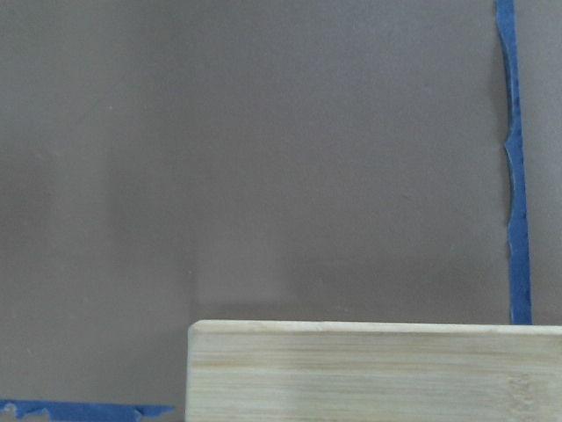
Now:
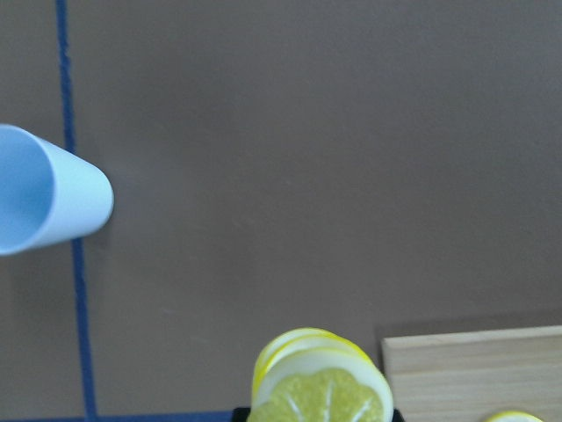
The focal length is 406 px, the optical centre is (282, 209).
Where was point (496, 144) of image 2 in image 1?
[373, 82]
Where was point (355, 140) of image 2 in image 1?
[199, 62]
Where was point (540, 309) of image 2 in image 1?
[407, 300]
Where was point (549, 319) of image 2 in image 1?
[417, 314]
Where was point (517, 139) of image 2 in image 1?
[399, 77]
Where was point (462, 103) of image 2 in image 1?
[336, 27]
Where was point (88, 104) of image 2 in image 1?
out of view
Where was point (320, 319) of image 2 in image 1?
[124, 288]
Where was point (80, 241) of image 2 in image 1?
out of view
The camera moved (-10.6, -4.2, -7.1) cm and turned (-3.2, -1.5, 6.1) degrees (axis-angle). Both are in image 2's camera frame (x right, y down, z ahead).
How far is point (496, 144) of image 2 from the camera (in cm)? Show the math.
Same point in image 1: (373, 82)
Lens distortion: small
With the camera's turn undone = (373, 82) rotated by (3.2, 1.5, -6.1) degrees = (371, 46)
Disparity in x = 371 - 496 = -125 px
Pixels from centre = 371 - 282 = 89 px
Depth = (focal length · move right - pixels from centre · move ahead) / disparity = (406 · (-10.6) - 89 · (-7.1)) / (-125) = (-4303.6 - (-631.9)) / (-125) = -3671.7 / (-125) = 29.4 cm
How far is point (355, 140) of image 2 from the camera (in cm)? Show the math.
Same point in image 1: (199, 62)
Lens distortion: small
With the camera's turn undone = (199, 62) rotated by (3.2, 1.5, -6.1) degrees = (192, 46)
Disparity in x = 192 - 355 = -163 px
Pixels from centre = 192 - 282 = -90 px
Depth = (focal length · move right - pixels from centre · move ahead) / disparity = (406 · (-10.6) - (-90) · (-7.1)) / (-163) = (-4303.6 - 639) / (-163) = -4942.6 / (-163) = 30.3 cm
